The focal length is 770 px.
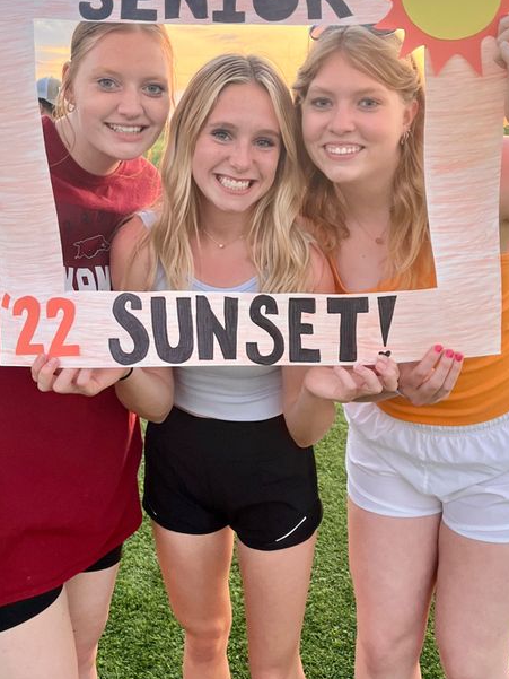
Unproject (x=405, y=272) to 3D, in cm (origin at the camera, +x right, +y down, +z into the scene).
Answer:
(29, -13, 149)

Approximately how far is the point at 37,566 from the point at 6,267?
589mm

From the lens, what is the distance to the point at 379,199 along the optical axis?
152 centimetres

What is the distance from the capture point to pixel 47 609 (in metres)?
1.57

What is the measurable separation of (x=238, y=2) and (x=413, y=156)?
0.42m

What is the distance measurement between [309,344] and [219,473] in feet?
1.29

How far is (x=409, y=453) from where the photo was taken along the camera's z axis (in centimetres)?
170

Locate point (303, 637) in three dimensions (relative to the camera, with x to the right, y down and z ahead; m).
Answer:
(0.17, 1.04, 2.78)

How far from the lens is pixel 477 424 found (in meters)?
1.65

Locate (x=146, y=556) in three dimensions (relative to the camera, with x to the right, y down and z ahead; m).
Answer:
(-0.46, 0.91, 3.32)

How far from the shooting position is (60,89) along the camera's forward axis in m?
1.34

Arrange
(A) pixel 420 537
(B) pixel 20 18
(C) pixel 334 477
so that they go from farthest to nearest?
(C) pixel 334 477, (A) pixel 420 537, (B) pixel 20 18

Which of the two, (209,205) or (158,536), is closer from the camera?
(209,205)

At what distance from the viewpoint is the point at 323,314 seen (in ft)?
4.82

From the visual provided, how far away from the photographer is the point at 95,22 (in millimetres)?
1275

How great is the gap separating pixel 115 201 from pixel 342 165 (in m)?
0.43

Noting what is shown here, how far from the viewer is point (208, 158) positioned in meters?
1.39

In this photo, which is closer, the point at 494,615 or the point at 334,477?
the point at 494,615

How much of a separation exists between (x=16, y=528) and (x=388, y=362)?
78cm

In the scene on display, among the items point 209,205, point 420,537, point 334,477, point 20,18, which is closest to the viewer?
point 20,18

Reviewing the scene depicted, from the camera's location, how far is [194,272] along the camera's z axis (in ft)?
4.91

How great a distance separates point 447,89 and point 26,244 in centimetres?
78

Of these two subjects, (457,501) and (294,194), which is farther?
(457,501)
